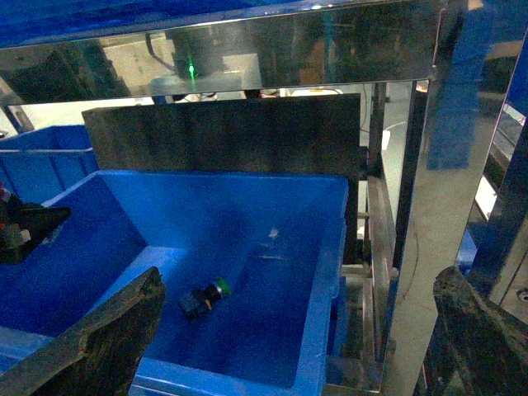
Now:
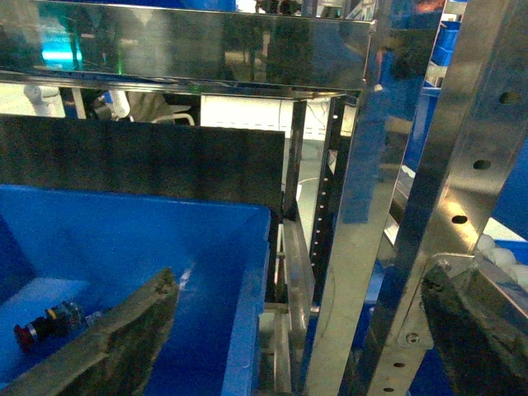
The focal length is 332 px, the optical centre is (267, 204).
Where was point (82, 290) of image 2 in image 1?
[184, 257]
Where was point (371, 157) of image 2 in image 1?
[448, 150]
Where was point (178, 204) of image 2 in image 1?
[256, 179]
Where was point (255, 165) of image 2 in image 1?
[329, 134]
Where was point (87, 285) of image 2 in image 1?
[188, 253]
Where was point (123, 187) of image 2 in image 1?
[205, 165]
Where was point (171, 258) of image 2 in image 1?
[254, 229]
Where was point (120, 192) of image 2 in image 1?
[203, 170]
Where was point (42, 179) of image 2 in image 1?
[139, 163]
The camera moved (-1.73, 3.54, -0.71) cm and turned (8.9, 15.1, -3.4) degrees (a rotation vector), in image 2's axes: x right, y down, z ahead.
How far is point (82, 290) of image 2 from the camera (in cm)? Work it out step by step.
In image 1: (184, 257)
Lens distortion: small
Without the rotation = (184, 257) rotated by (-8.9, -15.1, 3.4) degrees = (71, 313)
Parallax in y = 313 - 290 = 23 px
Pixels from centre = 313 - 204 = 109 px
Depth = (focal length * move down - pixels from centre * move ahead) / parallax = (332 * 3.54 - 109 * (-0.71)) / 23 = (1175.28 - (-77.39)) / 23 = 1252.67 / 23 = 54.5 cm
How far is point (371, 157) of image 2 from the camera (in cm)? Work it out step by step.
In image 1: (448, 150)
Lens distortion: small
Without the rotation = (448, 150) rotated by (-8.9, -15.1, 3.4) degrees = (346, 212)
Parallax in y = 212 - 157 = 55 px
Pixels from centre = 212 - 204 = 8 px
Depth = (focal length * move down - pixels from centre * move ahead) / parallax = (332 * 3.54 - 8 * (-0.71)) / 55 = (1175.28 - (-5.68)) / 55 = 1180.96 / 55 = 21.5 cm
